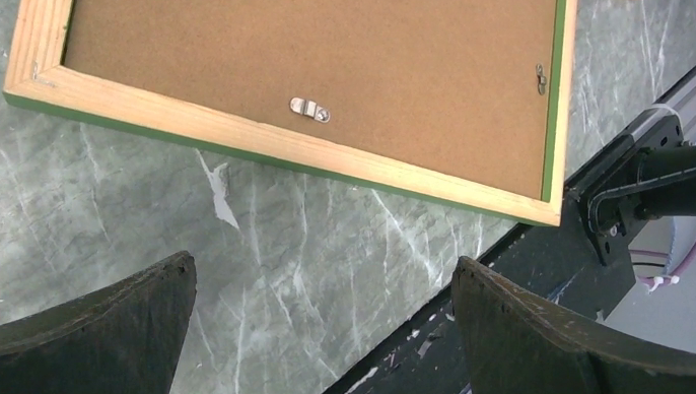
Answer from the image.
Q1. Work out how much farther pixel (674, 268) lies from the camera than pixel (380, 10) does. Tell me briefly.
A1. By about 20.8 cm.

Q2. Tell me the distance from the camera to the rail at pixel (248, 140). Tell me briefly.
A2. Close to 20.0 cm.

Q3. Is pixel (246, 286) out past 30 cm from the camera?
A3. no

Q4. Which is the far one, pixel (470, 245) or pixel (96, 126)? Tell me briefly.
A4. Pixel (470, 245), I'd say.

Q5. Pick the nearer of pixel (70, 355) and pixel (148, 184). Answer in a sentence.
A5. Pixel (70, 355) is nearer.

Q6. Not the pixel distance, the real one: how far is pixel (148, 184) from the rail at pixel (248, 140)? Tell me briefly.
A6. Roughly 4.8 cm.

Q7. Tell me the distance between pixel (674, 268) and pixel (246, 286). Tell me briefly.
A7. Straight line: 46.8 cm.

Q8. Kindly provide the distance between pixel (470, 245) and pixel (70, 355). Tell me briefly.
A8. Roughly 26.3 cm in a straight line.

